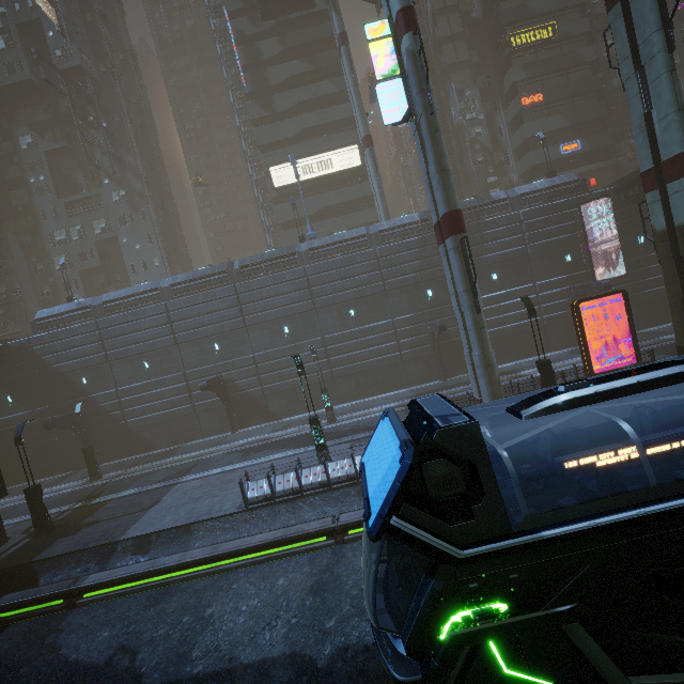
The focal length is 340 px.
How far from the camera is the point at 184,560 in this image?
1230cm

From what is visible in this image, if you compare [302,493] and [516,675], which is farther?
[302,493]

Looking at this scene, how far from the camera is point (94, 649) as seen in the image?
10.2 meters

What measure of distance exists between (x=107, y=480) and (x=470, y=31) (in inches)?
2241

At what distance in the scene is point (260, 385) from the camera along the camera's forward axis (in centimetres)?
2877

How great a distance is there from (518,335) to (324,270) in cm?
1703

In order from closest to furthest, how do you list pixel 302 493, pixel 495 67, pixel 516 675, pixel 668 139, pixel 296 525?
pixel 516 675 < pixel 296 525 < pixel 302 493 < pixel 668 139 < pixel 495 67

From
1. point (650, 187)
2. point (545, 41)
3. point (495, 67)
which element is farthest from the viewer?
point (495, 67)

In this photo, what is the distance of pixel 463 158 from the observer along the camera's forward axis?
39.2m

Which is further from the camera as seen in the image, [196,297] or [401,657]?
[196,297]

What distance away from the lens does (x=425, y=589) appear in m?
4.60

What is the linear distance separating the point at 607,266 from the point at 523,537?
31.9 m

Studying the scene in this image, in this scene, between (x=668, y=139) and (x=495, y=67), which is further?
(x=495, y=67)

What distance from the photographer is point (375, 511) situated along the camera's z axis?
471 cm

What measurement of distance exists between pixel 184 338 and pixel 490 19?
47768 mm

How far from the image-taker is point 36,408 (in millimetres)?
29062

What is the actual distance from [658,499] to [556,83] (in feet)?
157

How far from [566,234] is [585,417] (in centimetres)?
2706

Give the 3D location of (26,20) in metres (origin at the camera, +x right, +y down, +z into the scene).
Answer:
(-35.35, -35.95, 38.28)

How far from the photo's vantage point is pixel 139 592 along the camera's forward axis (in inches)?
484

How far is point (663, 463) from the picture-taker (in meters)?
6.14

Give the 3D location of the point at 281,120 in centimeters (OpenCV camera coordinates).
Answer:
(-710, -2606, 4019)

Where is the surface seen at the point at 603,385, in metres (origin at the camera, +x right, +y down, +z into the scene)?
(4.13, 0.68, 5.41)
